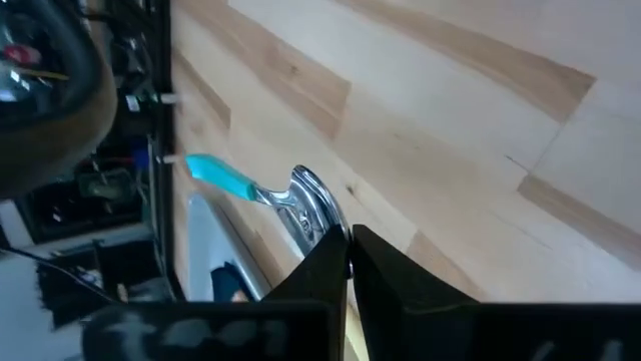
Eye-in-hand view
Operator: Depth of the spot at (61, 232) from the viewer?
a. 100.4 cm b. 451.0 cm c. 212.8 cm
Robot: b
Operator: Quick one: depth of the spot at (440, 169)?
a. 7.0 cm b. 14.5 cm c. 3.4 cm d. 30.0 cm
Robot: b
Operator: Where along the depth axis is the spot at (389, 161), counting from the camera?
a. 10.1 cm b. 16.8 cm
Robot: b
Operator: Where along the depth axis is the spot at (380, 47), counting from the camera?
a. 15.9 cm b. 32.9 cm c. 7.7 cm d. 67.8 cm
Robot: a
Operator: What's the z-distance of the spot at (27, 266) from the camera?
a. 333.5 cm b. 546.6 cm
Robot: a
